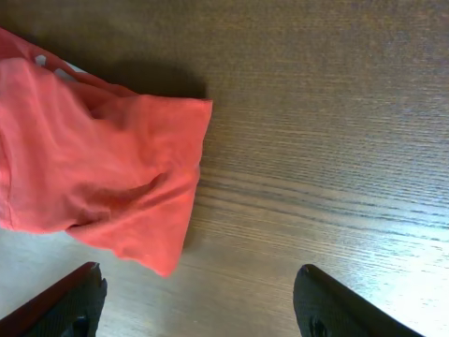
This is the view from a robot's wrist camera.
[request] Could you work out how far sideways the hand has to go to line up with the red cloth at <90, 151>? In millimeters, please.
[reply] 77 left
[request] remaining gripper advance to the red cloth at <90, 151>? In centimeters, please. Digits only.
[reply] 12.8
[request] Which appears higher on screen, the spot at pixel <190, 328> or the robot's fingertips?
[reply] the robot's fingertips
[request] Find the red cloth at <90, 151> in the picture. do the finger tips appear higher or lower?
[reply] lower
